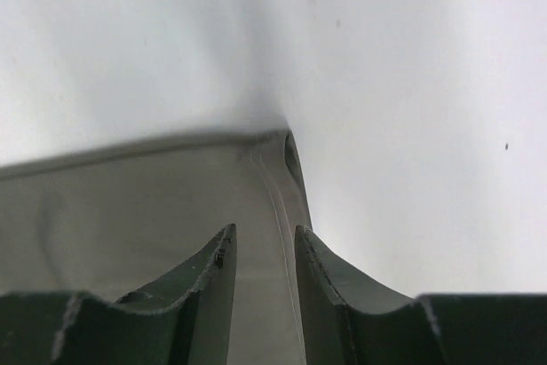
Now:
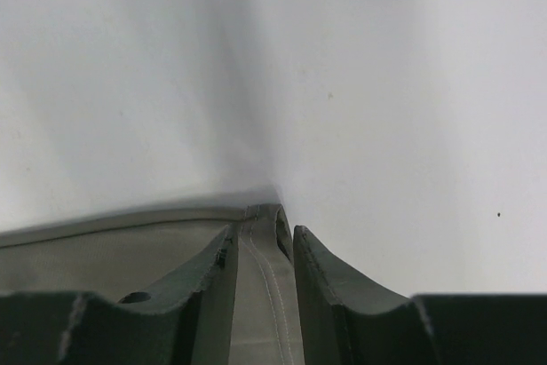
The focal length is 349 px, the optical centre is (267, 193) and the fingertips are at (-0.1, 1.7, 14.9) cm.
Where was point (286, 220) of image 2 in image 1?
[295, 146]
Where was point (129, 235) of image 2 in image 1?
[148, 162]
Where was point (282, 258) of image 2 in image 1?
[291, 185]
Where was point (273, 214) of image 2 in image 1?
[282, 139]
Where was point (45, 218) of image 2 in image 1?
[76, 146]
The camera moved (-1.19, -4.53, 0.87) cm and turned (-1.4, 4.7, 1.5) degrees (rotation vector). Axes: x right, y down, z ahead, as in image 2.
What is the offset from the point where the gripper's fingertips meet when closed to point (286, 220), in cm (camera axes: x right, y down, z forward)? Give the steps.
Match in image 1: (295, 146)
Lens distortion: small
With the camera's turn undone = (295, 146) rotated by (1.4, -4.7, -1.5) degrees = (265, 137)
Disparity in y = 137 - 220 = -83 px
Pixels from centre = 137 - 193 = -56 px
Depth = (focal length * move down - pixels from centre * move ahead) / disparity = (349 * (-4.53) - (-56) * 0.87) / (-83) = (-1580.97 - (-48.72)) / (-83) = -1532.25 / (-83) = 18.5 cm
Right of the camera = (x - centre x) * depth / focal length = (286 - 267) * 18.5 / 349 = 1.0 cm
Down from the camera = (y - centre y) * depth / focal length = (220 - 193) * 18.5 / 349 = 1.4 cm
Offset = (right, down, depth) - fingertips = (1.0, 1.4, 18.5) - (-0.1, 1.7, 14.9) = (1.1, -0.3, 3.6) cm
Is that point where the fingertips would close? no
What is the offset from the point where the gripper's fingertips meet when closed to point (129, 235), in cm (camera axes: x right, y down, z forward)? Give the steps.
Match in image 1: (148, 162)
Lens distortion: small
With the camera's turn undone = (148, 162) rotated by (1.4, -4.7, -1.5) degrees = (114, 156)
Disparity in y = 156 - 235 = -79 px
Pixels from centre = 156 - 193 = -37 px
Depth = (focal length * move down - pixels from centre * move ahead) / disparity = (349 * (-4.53) - (-37) * 0.87) / (-79) = (-1580.97 - (-32.19)) / (-79) = -1548.78 / (-79) = 19.6 cm
Right of the camera = (x - centre x) * depth / focal length = (129 - 267) * 19.6 / 349 = -7.8 cm
Down from the camera = (y - centre y) * depth / focal length = (235 - 193) * 19.6 / 349 = 2.4 cm
Offset = (right, down, depth) - fingertips = (-7.8, 2.4, 19.6) - (-0.1, 1.7, 14.9) = (-7.7, 0.7, 4.7) cm
Is that point where the fingertips would close? no
